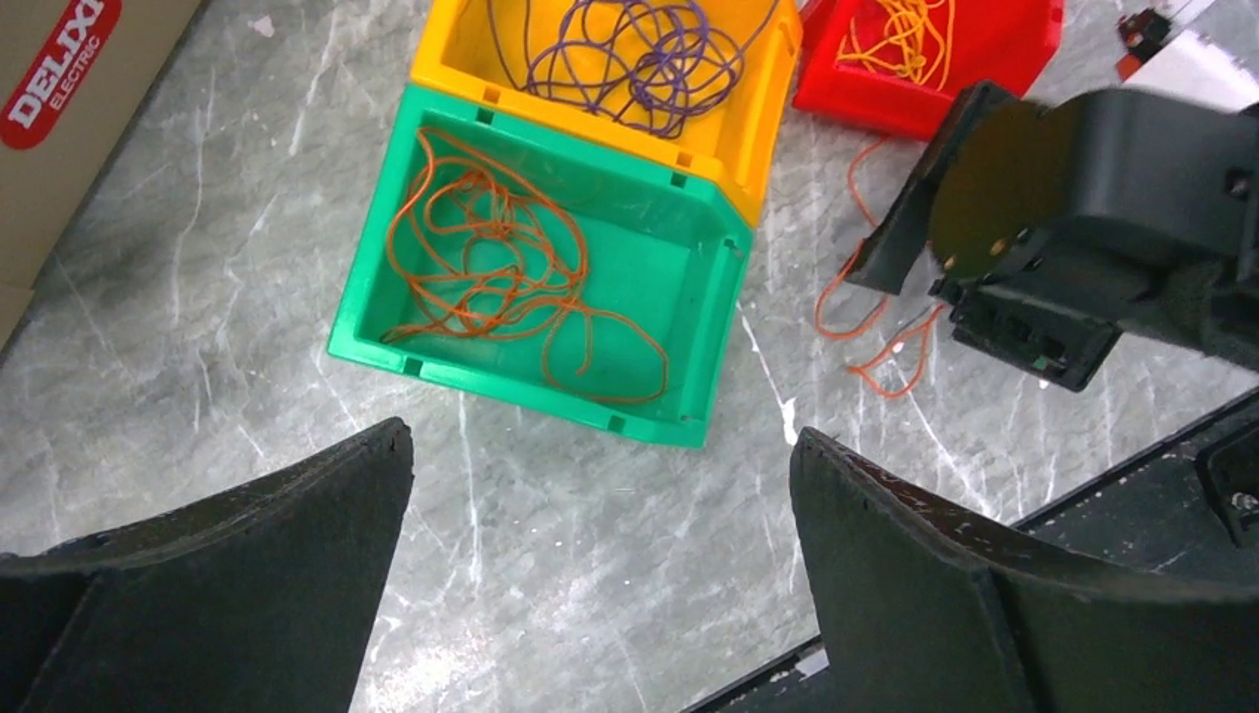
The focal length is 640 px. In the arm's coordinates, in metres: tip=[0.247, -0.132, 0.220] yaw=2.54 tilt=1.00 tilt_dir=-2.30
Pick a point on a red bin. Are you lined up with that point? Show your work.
Red bin: at (1007, 30)
Where the gripper would land if it went straight down: (544, 427)
Offset right in the picture ~ 0.250 m
Offset up in the picture ~ 0.224 m
Picture right, in the arm's axes = (cos(yaw), sin(yaw)) = (cos(2.54), sin(2.54)) = (-0.824, 0.566)
Picture up, in the arm's axes = (-sin(yaw), cos(yaw)) = (-0.566, -0.824)
Move = offset right * picture right + offset up * picture up = 0.250 * (-0.824, 0.566) + 0.224 * (-0.566, -0.824) = (-0.333, -0.043) m
Target = tip + move = (0.247, -0.132) + (-0.333, -0.043) = (-0.086, -0.175) m
Length of the move = sqrt((-0.333)**2 + (-0.043)**2) = 0.336 m
Lined up (within 0.02 m)? 0.336 >= 0.02, so no
